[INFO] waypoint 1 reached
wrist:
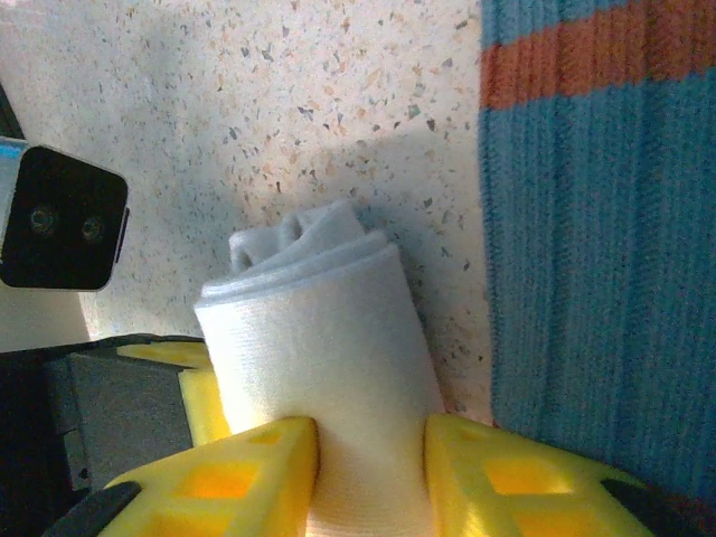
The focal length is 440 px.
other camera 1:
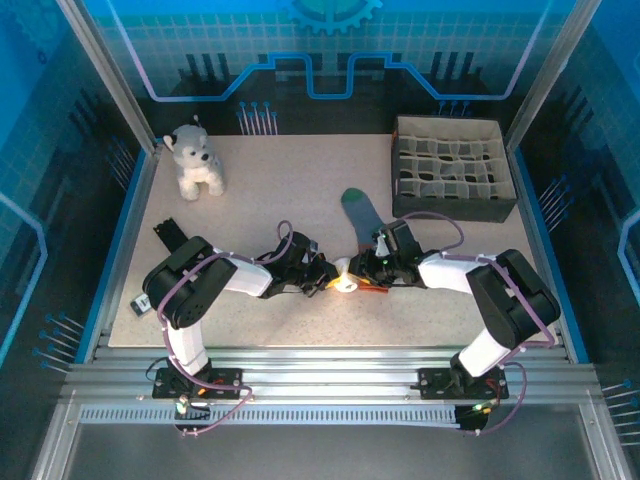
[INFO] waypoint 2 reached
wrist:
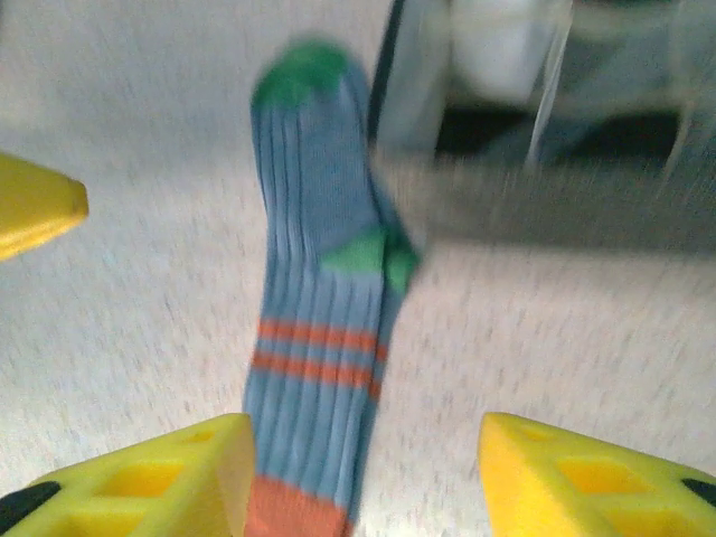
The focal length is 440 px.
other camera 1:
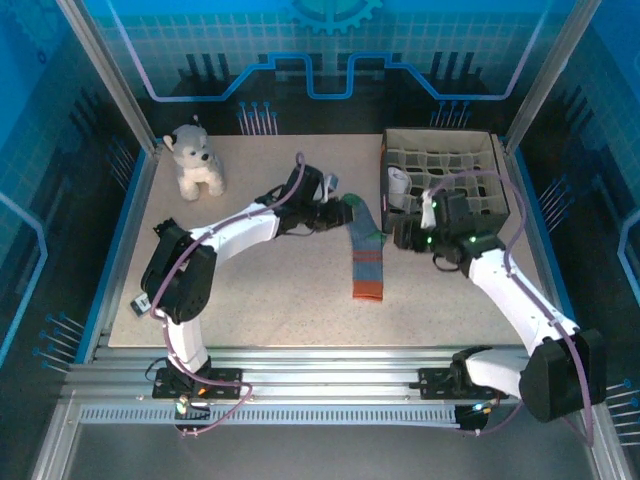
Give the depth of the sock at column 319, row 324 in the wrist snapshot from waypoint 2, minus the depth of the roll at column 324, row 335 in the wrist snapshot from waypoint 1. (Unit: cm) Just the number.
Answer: 17.2
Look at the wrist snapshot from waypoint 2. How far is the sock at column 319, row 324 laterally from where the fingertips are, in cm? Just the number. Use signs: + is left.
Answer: +2.5
